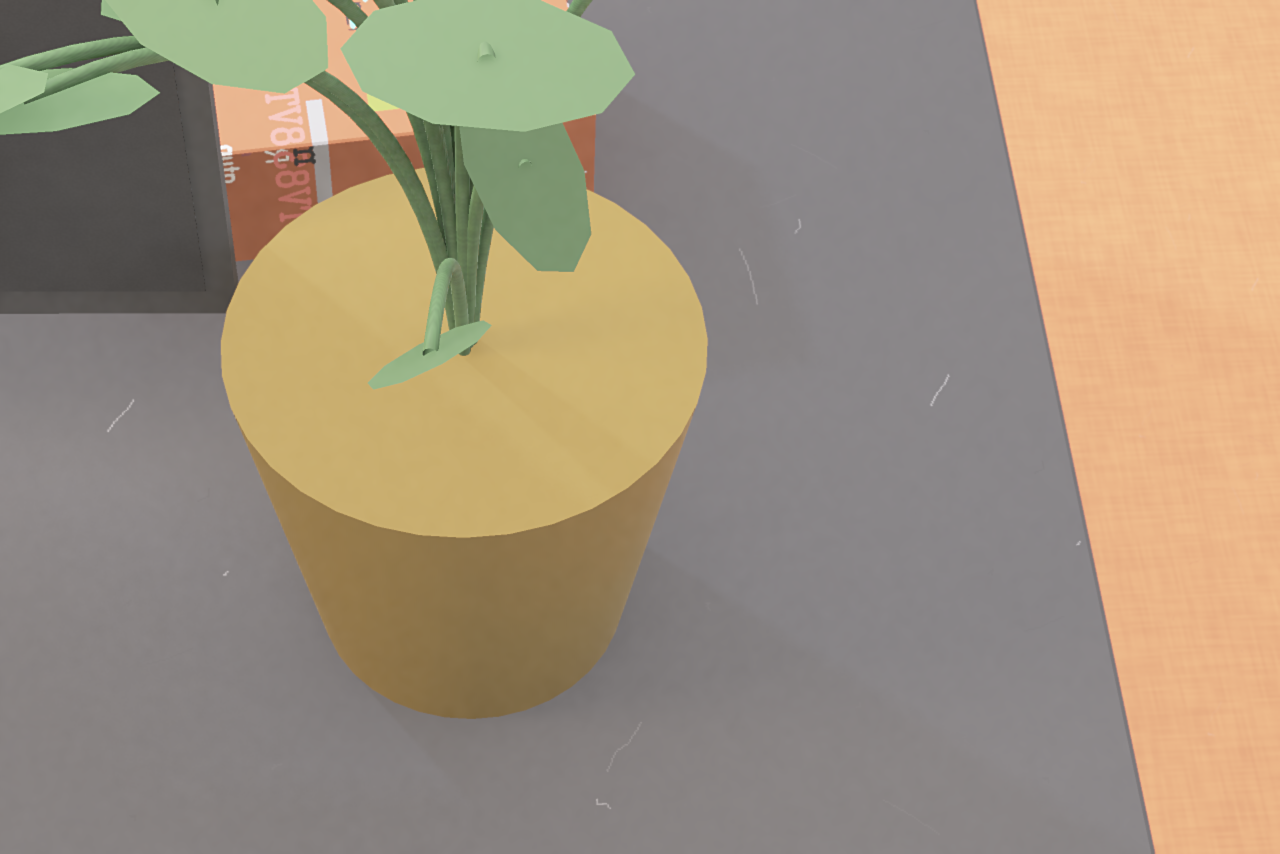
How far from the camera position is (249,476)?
910 mm

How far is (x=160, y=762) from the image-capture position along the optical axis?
839 mm

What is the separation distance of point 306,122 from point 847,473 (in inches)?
8.85

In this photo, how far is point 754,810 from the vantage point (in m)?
0.836

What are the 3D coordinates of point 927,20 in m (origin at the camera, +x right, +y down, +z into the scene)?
(0.114, -0.161, 1.060)

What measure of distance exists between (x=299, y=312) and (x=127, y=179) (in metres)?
0.063

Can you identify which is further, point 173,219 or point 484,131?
point 173,219

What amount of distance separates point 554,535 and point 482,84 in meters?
0.216

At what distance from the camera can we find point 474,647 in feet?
2.640

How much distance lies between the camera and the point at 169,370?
93.7 centimetres

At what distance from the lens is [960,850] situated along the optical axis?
82.9 cm

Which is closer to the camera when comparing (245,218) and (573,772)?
(573,772)

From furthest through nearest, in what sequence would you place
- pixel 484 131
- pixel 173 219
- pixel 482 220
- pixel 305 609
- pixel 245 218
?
pixel 245 218 > pixel 305 609 > pixel 173 219 > pixel 482 220 > pixel 484 131

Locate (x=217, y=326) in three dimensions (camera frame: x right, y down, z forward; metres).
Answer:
(-0.150, -0.036, 0.950)

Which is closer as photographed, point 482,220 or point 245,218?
point 482,220

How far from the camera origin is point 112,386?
3.058ft

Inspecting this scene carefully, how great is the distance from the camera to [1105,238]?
1.843 m

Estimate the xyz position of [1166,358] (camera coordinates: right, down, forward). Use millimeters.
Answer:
(350, -45, 1778)

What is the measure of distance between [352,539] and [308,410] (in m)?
0.040

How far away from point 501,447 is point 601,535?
39 mm

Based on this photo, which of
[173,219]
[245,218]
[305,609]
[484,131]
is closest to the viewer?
[484,131]

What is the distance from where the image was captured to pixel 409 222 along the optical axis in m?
0.811

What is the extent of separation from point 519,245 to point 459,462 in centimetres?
9.4
